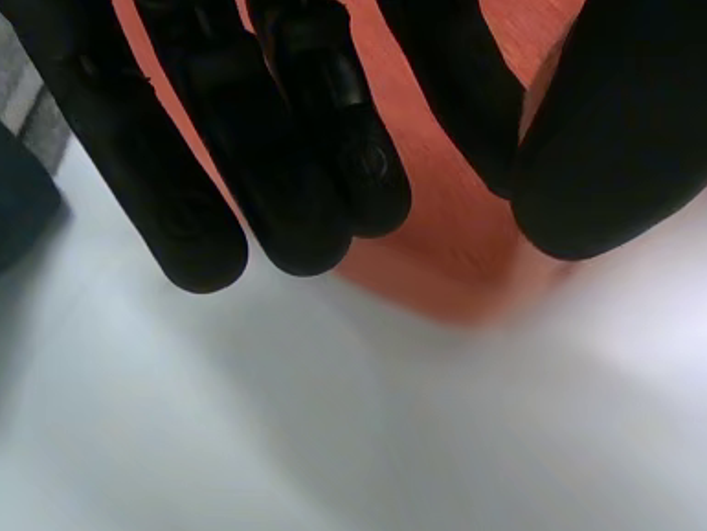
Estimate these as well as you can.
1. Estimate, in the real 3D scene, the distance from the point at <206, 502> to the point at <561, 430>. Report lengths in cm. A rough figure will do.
11 cm
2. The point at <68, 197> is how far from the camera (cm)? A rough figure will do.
26 cm
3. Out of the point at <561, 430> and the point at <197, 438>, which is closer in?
the point at <561, 430>
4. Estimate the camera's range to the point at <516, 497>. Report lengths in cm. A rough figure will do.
19 cm
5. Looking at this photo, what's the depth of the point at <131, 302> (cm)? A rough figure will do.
24 cm
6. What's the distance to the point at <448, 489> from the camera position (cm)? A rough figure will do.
20 cm
